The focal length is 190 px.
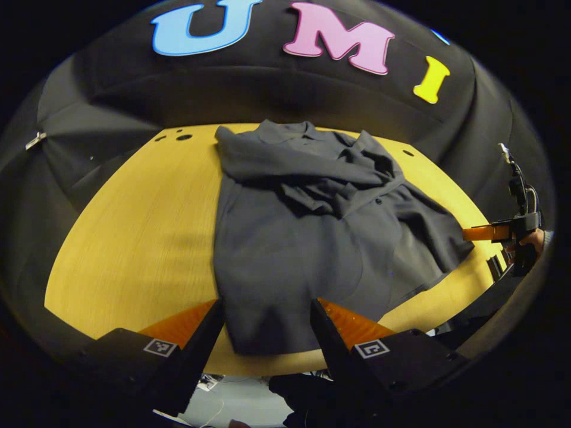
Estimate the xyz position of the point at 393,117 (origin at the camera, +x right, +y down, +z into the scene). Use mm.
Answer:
(445, -439, 588)

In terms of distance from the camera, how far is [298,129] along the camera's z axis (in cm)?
61.2

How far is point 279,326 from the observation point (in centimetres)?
16.4

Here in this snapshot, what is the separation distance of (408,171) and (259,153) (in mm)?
462

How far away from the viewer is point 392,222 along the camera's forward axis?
10.95 inches

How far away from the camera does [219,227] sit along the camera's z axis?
0.26 metres

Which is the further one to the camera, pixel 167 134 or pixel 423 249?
pixel 167 134

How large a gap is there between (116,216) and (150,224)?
3.68 inches

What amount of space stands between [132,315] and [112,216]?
219 millimetres

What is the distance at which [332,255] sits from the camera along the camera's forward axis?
22.7cm

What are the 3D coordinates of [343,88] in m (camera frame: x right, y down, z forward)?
(0.205, -0.476, 0.485)

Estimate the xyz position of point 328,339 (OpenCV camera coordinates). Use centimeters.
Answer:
(2.7, 8.4, 8.8)

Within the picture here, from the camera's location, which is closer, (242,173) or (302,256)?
(302,256)

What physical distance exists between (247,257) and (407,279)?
0.714ft

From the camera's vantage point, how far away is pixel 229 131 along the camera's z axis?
1.263ft

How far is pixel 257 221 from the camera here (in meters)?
0.27

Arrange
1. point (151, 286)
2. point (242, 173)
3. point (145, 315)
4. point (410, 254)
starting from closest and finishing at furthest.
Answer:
1. point (145, 315)
2. point (151, 286)
3. point (410, 254)
4. point (242, 173)

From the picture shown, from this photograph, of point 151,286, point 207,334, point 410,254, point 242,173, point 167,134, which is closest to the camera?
point 207,334

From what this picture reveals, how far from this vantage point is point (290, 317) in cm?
17.2

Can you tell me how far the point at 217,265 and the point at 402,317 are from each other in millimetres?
248

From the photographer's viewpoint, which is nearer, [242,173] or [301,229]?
[301,229]

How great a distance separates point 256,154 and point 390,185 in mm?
249

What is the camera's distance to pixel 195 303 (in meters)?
0.17
